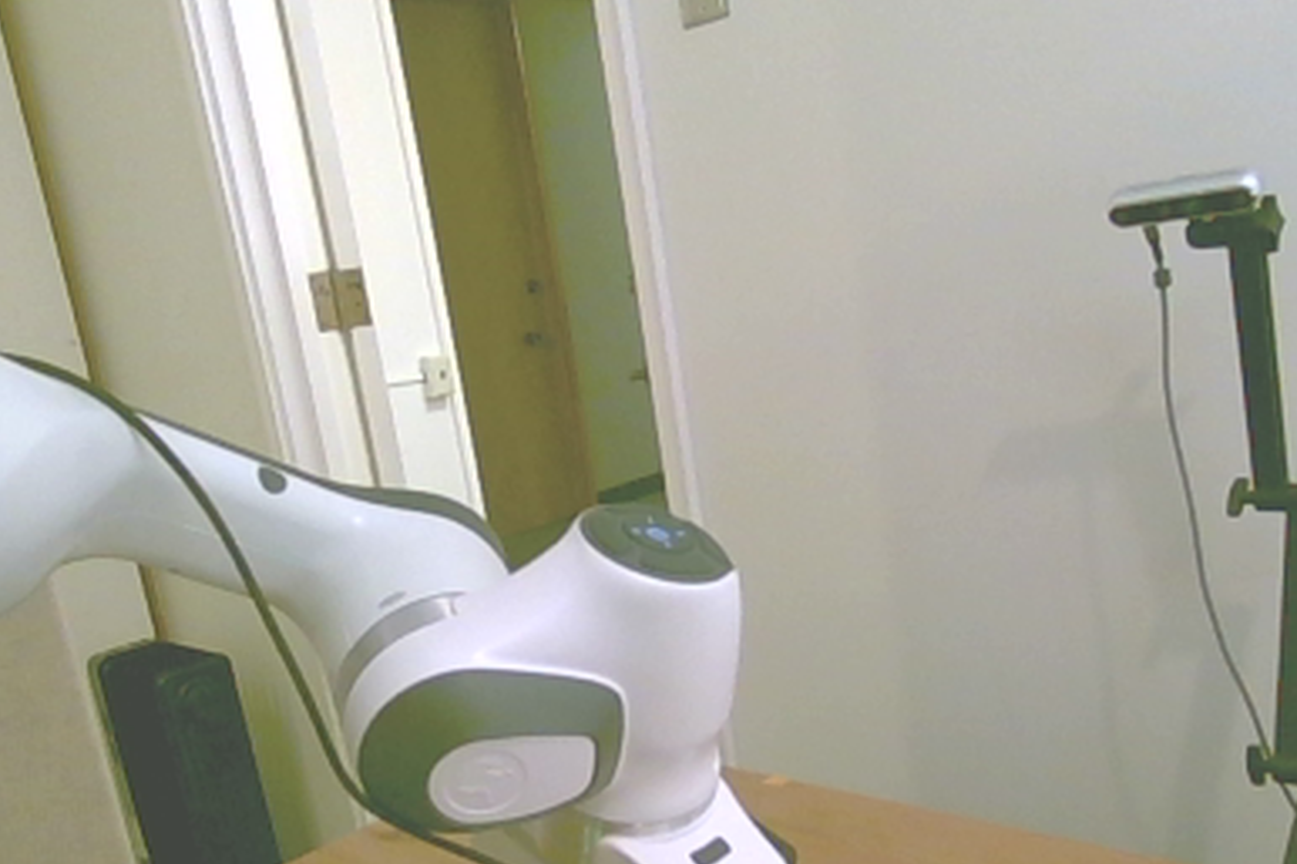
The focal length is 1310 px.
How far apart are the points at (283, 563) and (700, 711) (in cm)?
19.7
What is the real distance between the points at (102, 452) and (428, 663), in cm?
14.1
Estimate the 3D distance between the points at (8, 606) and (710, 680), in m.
0.270
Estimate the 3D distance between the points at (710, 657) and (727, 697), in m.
0.033
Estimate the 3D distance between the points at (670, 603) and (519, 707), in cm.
7.6
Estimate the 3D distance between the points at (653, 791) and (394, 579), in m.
0.149
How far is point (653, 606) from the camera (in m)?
0.546
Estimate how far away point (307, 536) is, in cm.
58.4
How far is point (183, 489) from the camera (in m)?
0.537
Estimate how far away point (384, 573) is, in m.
0.577
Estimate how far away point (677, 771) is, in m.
0.598
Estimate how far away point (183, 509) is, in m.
0.542
